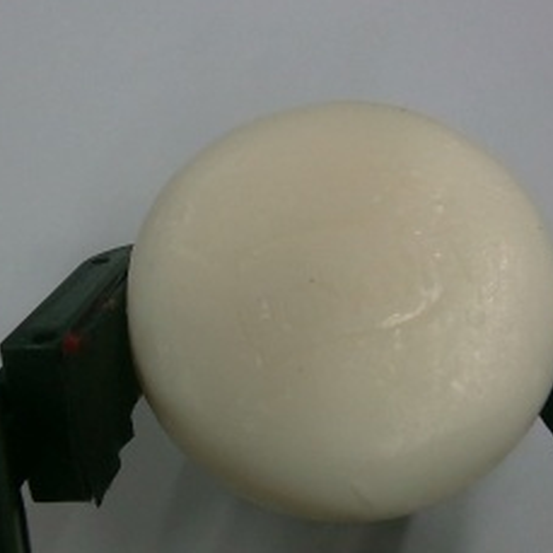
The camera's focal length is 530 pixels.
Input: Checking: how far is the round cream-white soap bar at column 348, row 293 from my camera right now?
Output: It's about 68 millimeters away.
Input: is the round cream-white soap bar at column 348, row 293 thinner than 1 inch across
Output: No
